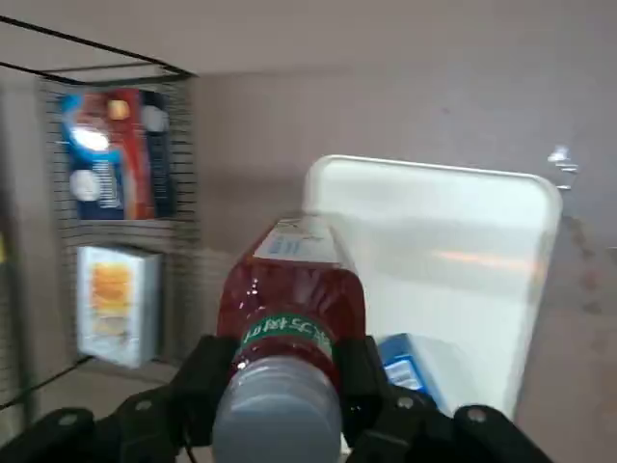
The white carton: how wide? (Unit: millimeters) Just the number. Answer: 115
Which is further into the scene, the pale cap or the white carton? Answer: white carton
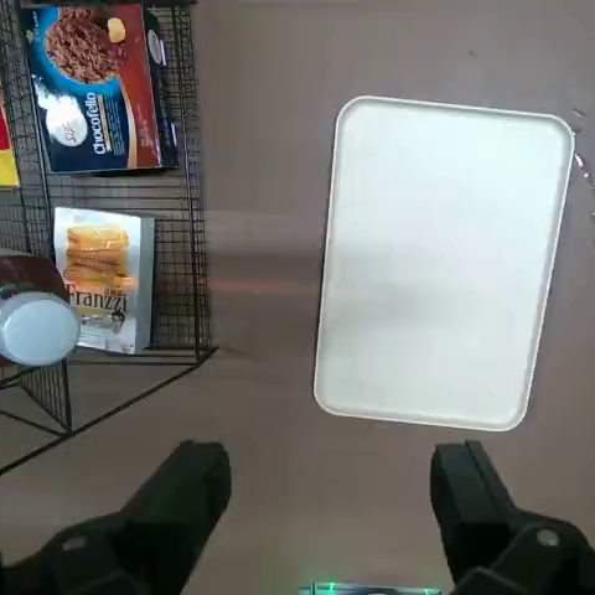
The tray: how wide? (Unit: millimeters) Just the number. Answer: 270
